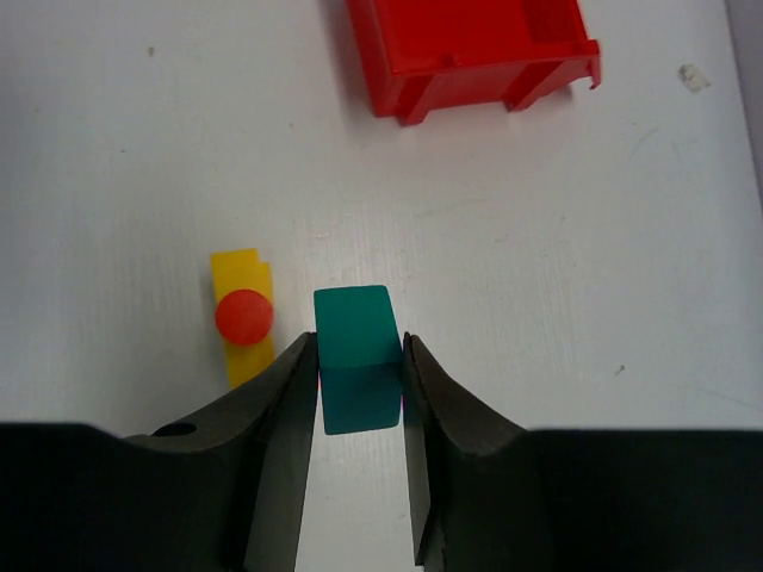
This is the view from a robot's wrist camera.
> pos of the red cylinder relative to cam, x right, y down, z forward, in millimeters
(-57, 10, 194)
